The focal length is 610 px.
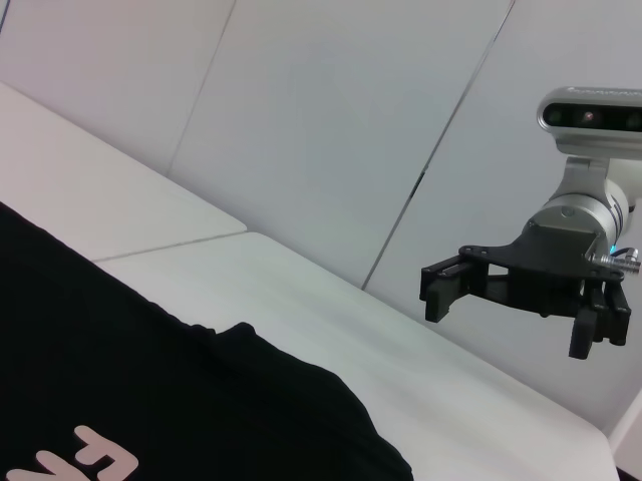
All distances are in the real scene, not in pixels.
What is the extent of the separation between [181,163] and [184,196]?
78mm

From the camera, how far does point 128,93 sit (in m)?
1.01

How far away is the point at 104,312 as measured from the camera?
527 mm

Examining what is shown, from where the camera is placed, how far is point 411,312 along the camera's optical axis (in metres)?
0.91

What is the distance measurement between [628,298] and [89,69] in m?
0.89

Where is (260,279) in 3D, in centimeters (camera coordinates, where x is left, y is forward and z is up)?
(6.9, 77.5, -4.5)

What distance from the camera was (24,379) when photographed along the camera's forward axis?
40.6 centimetres

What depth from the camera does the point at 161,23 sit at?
97.7 cm

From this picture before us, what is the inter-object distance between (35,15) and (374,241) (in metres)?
0.69

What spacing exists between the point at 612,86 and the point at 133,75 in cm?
71.3

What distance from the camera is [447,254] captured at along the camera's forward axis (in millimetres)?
884

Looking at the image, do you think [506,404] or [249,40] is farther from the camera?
[249,40]

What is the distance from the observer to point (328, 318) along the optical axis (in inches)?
29.77

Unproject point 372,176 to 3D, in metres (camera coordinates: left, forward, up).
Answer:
(-0.086, 0.905, 0.100)

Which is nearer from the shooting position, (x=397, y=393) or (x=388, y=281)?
(x=397, y=393)

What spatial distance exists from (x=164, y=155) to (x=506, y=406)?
64.6 cm

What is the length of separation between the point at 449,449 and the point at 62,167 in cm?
60.2

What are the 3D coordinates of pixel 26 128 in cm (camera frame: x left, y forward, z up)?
(42.6, 91.3, 17.1)

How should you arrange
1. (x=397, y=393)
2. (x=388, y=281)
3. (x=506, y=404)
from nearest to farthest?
(x=397, y=393), (x=506, y=404), (x=388, y=281)

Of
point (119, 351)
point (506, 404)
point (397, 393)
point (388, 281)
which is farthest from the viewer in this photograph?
point (388, 281)

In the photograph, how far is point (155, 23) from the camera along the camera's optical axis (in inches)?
38.57

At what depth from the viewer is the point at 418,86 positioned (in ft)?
2.84

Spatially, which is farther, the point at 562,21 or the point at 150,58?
the point at 150,58
